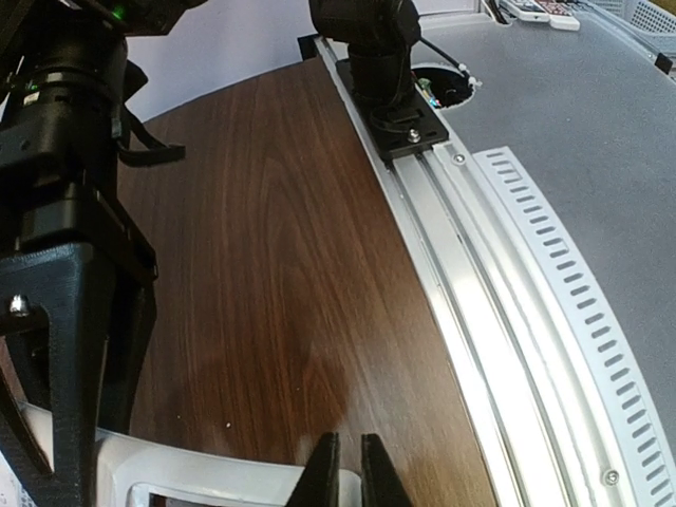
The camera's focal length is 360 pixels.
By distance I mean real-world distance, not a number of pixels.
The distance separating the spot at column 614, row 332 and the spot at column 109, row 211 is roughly 28.9 cm.
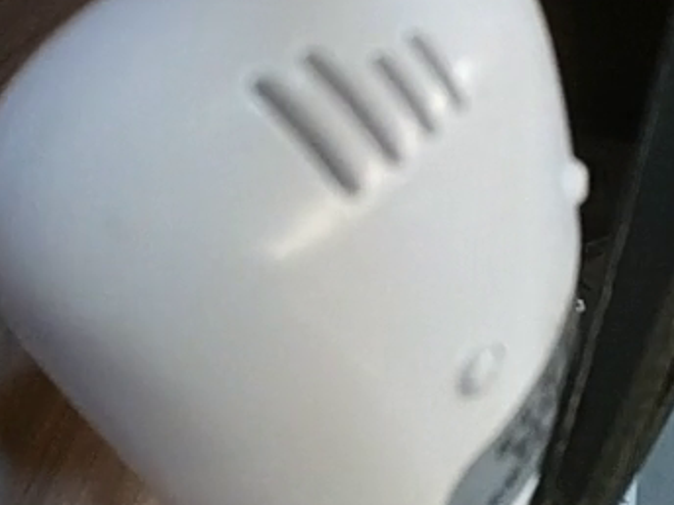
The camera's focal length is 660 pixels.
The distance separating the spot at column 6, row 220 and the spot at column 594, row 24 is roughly 8.6 cm.
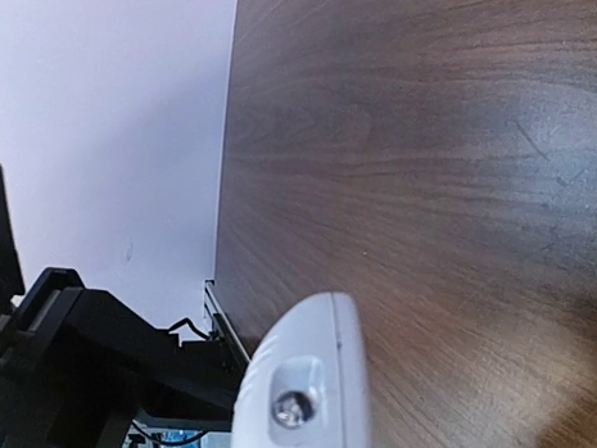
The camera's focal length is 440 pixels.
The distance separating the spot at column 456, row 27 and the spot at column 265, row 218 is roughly 30.4 cm.
